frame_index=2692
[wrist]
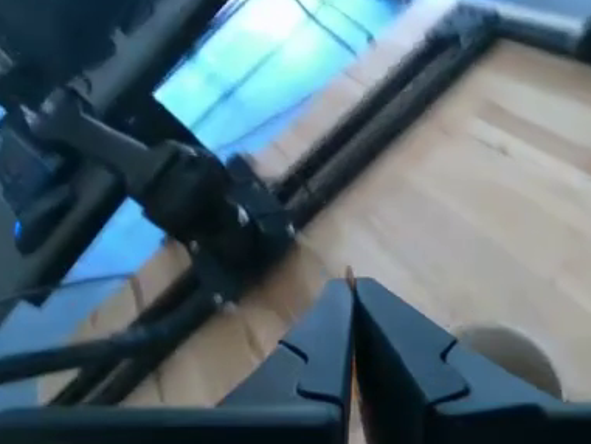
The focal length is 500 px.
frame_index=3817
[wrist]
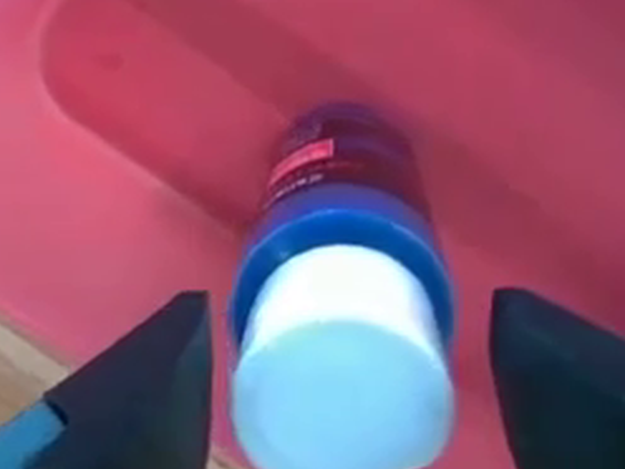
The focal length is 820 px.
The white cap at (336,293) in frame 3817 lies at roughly 3.8 inches from the camera.
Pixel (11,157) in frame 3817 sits 7.7 inches from the camera.
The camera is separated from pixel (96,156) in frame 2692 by 22.2 inches.
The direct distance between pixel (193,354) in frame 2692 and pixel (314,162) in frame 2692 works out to 10.0 inches.
